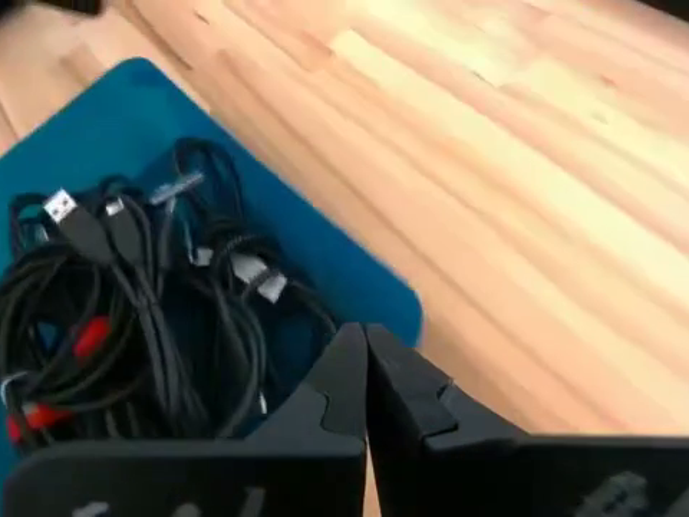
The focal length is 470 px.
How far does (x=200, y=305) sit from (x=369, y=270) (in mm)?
92

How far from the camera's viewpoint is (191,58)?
38.4 centimetres

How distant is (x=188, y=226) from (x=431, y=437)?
221mm

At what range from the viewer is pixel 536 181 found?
0.280 meters

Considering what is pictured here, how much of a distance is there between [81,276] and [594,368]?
263 mm

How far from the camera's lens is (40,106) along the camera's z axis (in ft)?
1.288

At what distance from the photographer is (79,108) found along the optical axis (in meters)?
0.294

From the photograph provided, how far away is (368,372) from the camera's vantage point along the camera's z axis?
0.082 metres

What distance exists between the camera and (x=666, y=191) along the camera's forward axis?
265 mm

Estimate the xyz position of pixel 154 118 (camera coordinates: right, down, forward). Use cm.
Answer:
(-13.2, -9.7, 31.5)

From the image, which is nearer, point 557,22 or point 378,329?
point 378,329

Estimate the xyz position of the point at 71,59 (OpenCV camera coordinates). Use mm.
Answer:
(-253, -184, 415)

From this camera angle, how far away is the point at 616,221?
0.261 m

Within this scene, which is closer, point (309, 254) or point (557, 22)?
point (309, 254)

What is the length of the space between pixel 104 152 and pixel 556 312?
0.298m

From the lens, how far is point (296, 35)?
0.372 metres

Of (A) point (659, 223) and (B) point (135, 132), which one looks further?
(B) point (135, 132)
